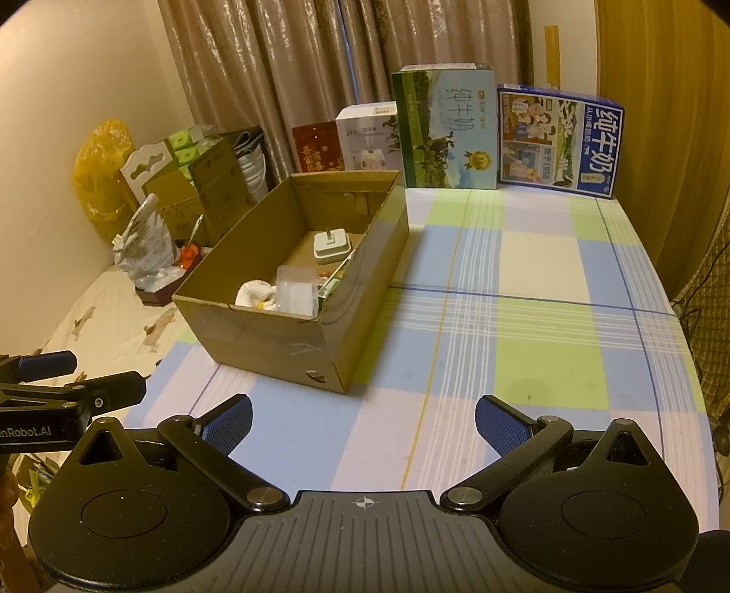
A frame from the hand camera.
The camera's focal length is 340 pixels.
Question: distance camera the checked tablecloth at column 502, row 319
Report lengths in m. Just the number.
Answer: 0.443

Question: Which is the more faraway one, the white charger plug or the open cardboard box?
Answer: white charger plug

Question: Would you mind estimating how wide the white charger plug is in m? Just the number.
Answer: 0.065

